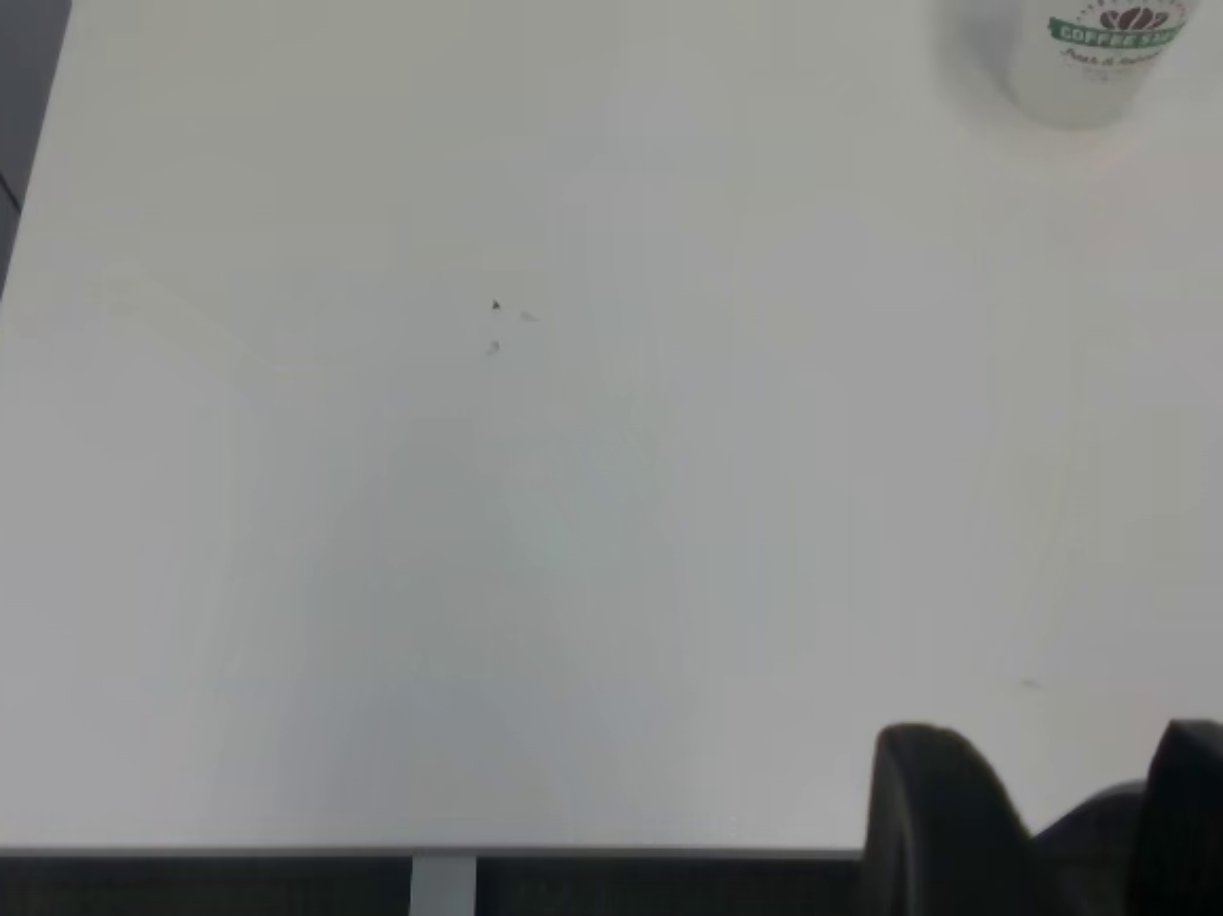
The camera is 47 cm above the table.
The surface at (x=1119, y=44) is 6 cm above the table.
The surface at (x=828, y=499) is 0 cm above the table.
